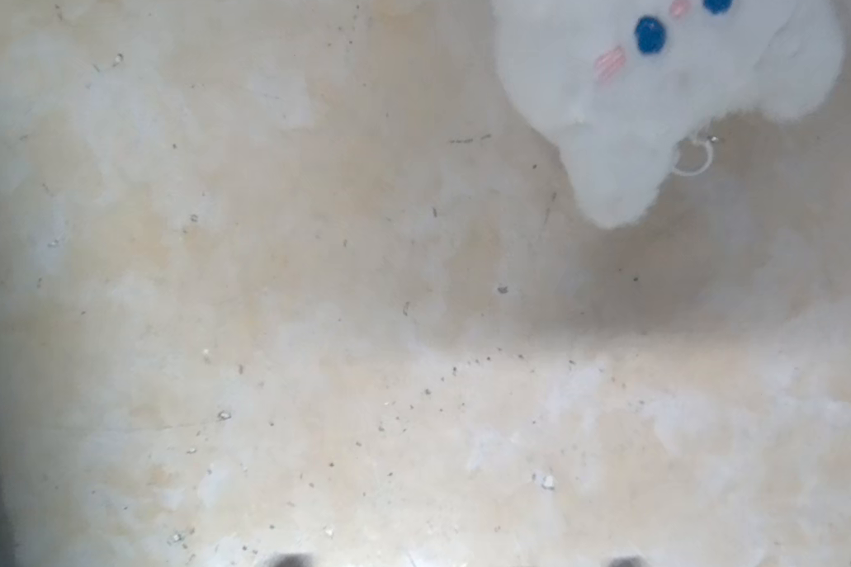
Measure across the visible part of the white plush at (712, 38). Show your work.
True size ≈ 7.5 cm
Opposite edges: (496, 53), (840, 30)
Size in pixels = √((840 − 496)² + (53 − 30)²) = 345 px
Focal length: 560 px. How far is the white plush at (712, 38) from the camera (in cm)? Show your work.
Depth = focal length × true size ÷ size in pixels = 560 × 7.5 ÷ 345 = 12.2 cm
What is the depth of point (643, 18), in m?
0.118
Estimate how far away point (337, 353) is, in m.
0.167
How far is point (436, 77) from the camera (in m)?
0.158
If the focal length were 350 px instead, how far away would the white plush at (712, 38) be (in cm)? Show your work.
Depth = focal length × true size ÷ size in pixels = 350 × 7.5 ÷ 345 = 7.6 cm
